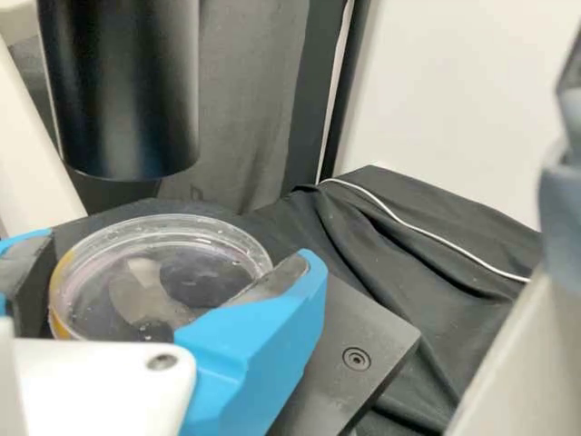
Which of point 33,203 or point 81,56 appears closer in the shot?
point 81,56

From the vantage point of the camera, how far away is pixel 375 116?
0.858m

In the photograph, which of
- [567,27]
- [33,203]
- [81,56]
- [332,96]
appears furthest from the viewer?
[332,96]

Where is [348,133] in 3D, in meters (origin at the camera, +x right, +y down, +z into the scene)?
(0.129, -0.188, 0.913)

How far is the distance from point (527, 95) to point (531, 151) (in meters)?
0.092

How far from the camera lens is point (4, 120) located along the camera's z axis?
21.4 centimetres

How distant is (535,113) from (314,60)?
0.393 meters

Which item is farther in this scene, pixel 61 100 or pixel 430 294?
pixel 430 294

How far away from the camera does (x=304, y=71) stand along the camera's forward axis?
77.8cm

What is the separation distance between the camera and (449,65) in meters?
0.735

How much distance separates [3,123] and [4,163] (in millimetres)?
22

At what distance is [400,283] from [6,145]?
43.2 cm

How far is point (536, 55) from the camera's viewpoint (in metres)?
0.645

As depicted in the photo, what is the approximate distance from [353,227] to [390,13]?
0.438 metres

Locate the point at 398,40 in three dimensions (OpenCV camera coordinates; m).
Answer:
(0.204, -0.335, 0.780)

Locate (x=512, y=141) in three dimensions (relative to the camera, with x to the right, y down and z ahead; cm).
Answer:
(38.2, -13.1, 70.8)

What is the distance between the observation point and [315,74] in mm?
806

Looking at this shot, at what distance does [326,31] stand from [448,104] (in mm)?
263

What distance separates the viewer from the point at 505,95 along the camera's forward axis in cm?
69.3

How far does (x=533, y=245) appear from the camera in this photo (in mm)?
603

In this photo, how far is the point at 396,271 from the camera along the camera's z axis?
1.754 feet

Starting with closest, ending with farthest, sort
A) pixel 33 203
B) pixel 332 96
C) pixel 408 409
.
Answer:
pixel 33 203
pixel 408 409
pixel 332 96

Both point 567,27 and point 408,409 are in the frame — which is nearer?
point 408,409
